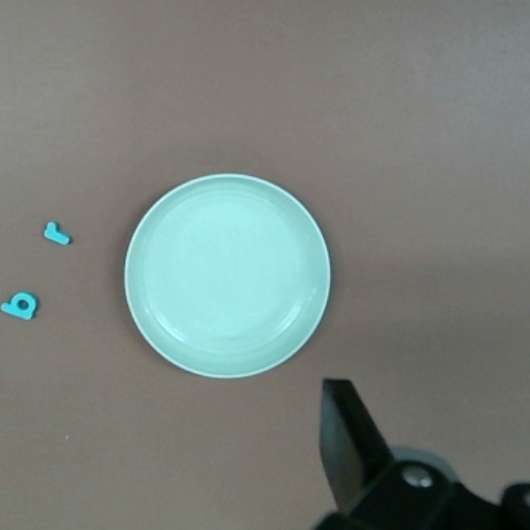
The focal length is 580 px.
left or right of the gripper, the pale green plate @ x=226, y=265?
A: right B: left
A
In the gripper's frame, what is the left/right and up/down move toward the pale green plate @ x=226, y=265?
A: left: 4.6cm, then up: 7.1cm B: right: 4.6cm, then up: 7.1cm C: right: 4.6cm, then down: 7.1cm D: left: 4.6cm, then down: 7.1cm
C
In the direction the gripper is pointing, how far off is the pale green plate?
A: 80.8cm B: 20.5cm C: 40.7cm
C
